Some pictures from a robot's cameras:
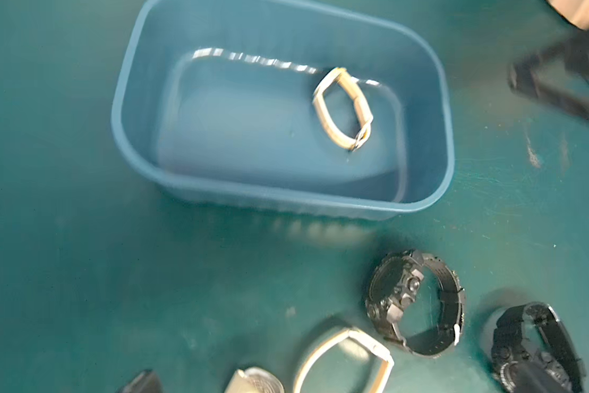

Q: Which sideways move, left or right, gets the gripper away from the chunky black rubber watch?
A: left
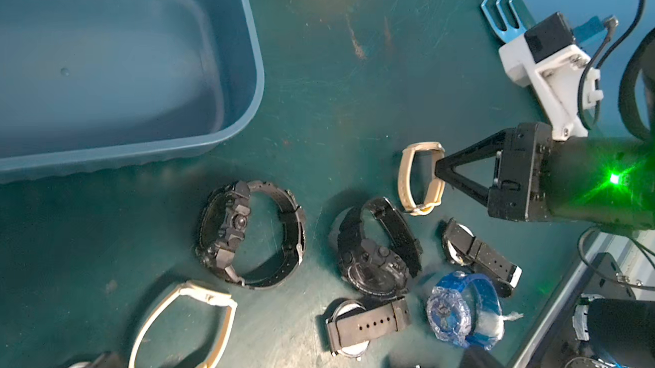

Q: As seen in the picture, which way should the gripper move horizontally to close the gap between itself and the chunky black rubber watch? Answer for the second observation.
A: left
